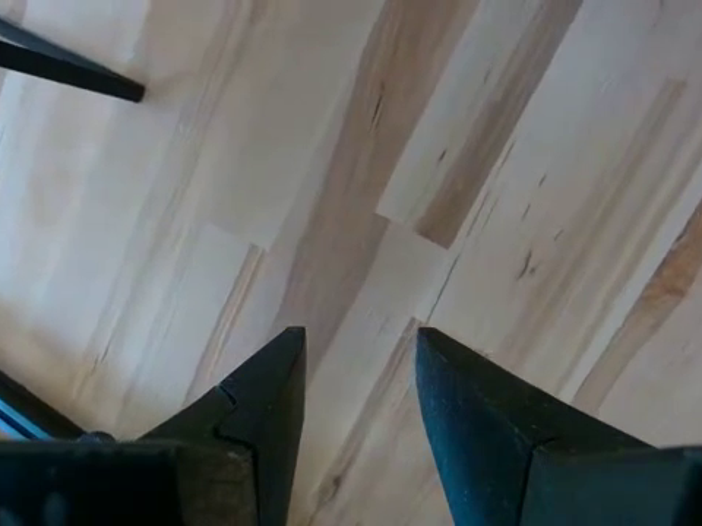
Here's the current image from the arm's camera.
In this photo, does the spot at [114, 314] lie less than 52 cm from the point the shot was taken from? yes
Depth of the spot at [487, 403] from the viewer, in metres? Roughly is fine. About 0.07 m from the camera.
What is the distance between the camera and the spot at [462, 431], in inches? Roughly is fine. Roughly 3 in.
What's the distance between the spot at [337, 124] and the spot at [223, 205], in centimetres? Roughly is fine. They're about 8 cm apart.
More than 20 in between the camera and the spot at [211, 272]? no
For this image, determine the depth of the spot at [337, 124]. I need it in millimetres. Approximately 257 mm.
